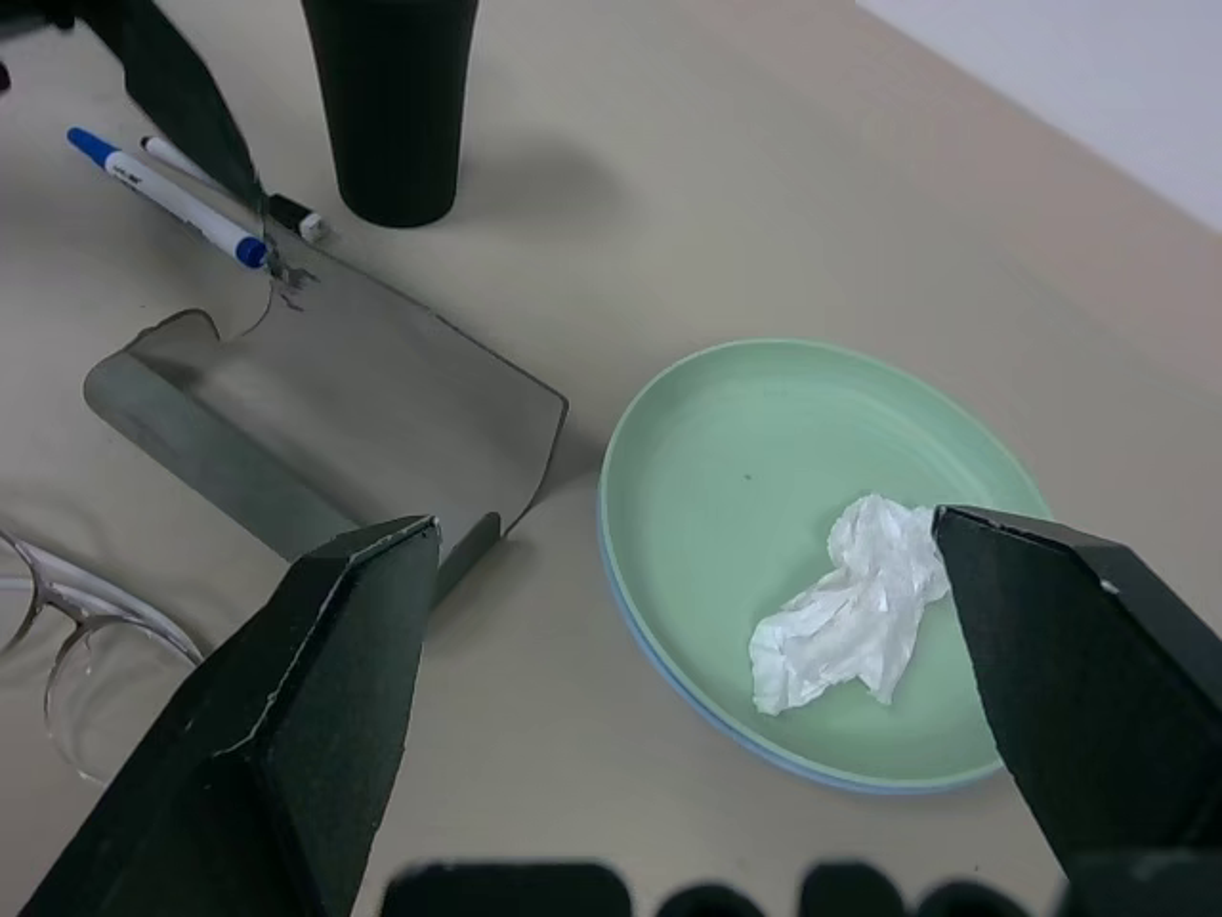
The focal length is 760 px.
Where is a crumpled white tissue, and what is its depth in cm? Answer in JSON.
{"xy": [848, 600], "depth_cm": 28.5}
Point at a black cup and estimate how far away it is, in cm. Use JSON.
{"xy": [392, 96], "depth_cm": 31.3}
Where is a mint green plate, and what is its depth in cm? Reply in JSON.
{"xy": [762, 495], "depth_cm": 31.4}
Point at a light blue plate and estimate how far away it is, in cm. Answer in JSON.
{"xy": [814, 774], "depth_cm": 23.7}
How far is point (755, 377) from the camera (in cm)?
34.4
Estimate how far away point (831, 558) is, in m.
0.303
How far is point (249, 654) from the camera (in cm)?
6.6
